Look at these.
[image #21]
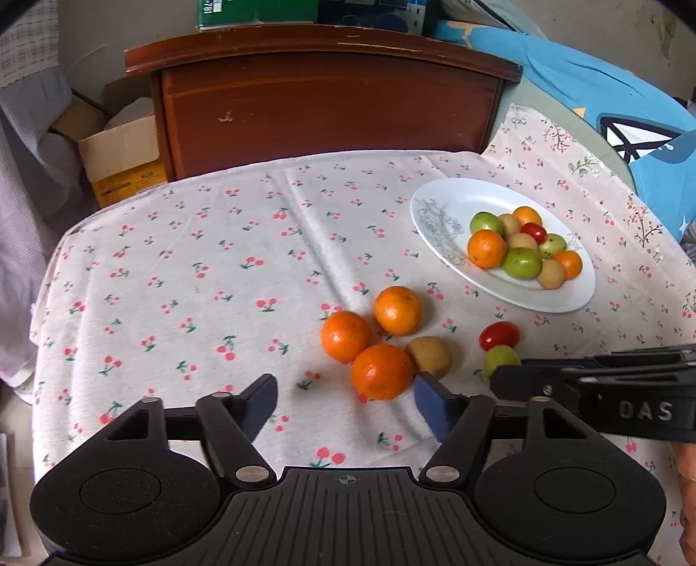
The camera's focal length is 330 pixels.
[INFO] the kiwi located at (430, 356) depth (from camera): 177 millimetres
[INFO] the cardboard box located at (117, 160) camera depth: 340 millimetres
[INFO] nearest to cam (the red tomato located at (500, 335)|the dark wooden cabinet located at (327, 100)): the red tomato
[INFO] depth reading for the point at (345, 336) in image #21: 180 millimetres
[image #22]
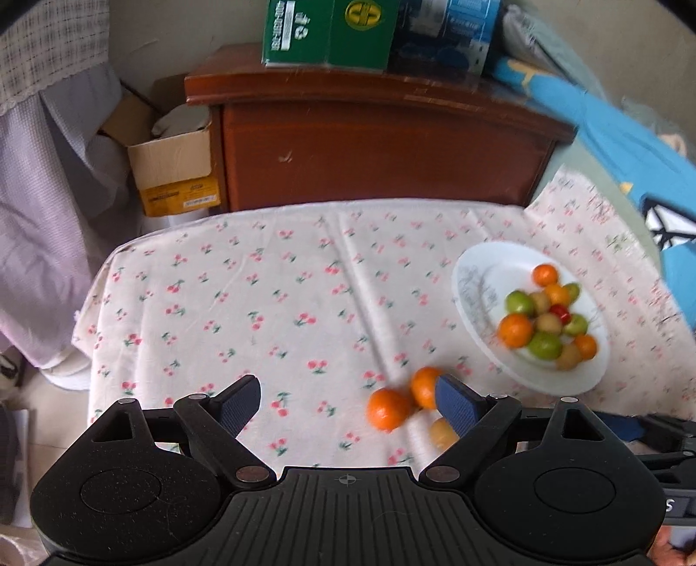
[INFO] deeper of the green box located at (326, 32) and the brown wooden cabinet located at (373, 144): the brown wooden cabinet
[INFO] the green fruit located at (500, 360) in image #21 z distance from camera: 167 millimetres
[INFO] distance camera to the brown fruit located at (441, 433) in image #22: 203 millimetres
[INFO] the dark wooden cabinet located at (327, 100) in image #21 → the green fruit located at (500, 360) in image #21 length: 309 millimetres
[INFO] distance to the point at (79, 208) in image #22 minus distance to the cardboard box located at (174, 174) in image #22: -83 millimetres
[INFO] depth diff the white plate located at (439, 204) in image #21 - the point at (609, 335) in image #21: 86 millimetres
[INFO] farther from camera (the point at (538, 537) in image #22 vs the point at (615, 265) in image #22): the point at (615, 265) in image #22
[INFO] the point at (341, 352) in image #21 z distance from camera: 181 millimetres
